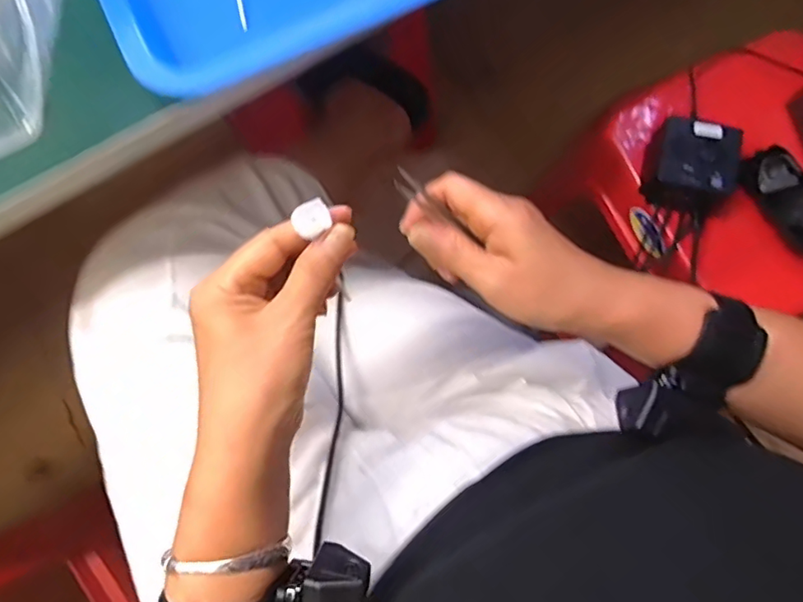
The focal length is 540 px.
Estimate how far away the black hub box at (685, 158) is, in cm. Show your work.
Edge pixels: (644, 164), (740, 164)
Physical size ≈ 9.6 cm
Size in the image = 740 − 644 = 96 px
Depth = focal length × physical size ÷ size in the image = 540 × 9.6 ÷ 96 = 54.0 cm
